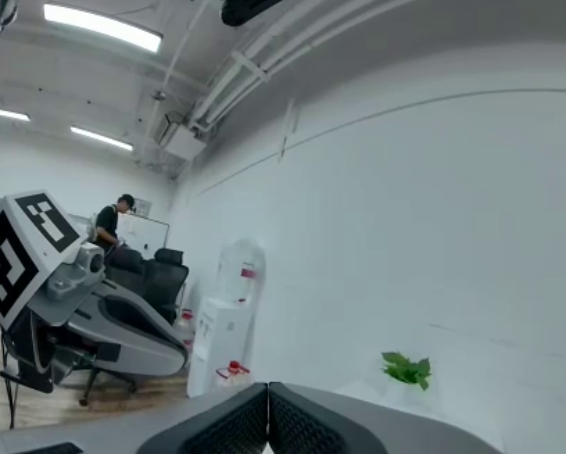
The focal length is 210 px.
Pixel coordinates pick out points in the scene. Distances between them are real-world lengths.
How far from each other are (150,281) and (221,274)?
665mm

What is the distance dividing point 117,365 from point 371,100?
60.57 inches

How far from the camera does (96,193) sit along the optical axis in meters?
3.403

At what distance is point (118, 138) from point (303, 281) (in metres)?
4.206

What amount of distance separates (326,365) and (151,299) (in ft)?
5.392

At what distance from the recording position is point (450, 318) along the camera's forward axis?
57.2 cm

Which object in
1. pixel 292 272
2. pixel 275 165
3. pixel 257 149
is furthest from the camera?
pixel 257 149

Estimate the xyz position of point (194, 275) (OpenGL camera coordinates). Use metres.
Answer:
(-1.066, -0.554, -2.360)

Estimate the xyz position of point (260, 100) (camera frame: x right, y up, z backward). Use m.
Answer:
(-0.259, 1.522, -2.444)

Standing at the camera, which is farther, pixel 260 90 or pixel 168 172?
pixel 168 172

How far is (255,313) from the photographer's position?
1330 millimetres

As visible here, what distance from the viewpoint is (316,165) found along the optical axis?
52.98 inches

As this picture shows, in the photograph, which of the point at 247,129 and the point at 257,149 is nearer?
the point at 257,149

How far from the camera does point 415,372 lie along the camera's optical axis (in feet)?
1.701

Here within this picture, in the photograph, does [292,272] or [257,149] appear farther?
[257,149]

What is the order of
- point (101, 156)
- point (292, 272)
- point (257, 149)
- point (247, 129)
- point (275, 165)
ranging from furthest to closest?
point (101, 156), point (247, 129), point (257, 149), point (275, 165), point (292, 272)

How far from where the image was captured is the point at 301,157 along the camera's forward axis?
1484 millimetres

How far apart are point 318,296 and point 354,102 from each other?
1.227m

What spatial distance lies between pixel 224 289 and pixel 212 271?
729mm

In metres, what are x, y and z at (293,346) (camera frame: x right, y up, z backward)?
(0.061, -0.644, -1.016)

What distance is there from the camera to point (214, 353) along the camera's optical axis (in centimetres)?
115.4

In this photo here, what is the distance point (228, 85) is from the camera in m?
1.936

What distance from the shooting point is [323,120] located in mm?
1450
